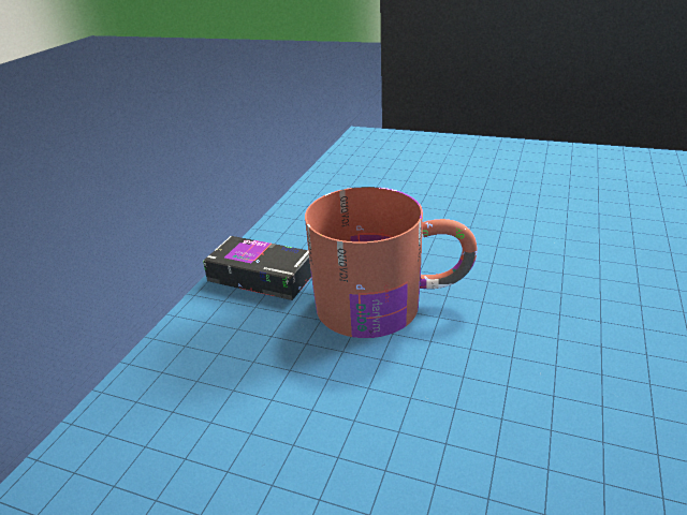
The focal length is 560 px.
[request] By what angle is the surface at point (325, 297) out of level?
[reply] 88°
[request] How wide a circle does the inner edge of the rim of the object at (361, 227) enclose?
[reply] 7.3 centimetres
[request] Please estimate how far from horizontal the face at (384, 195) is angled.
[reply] 90°
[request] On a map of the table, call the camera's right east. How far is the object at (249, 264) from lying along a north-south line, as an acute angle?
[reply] 65°
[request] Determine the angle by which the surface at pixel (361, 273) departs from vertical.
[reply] 0°
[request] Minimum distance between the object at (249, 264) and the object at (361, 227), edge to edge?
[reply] 1.5 centimetres
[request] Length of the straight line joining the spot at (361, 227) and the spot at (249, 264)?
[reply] 8.7 centimetres
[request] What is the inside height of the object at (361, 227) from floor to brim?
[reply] 7.1 centimetres
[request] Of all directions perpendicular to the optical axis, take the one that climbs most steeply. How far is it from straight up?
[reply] 33°
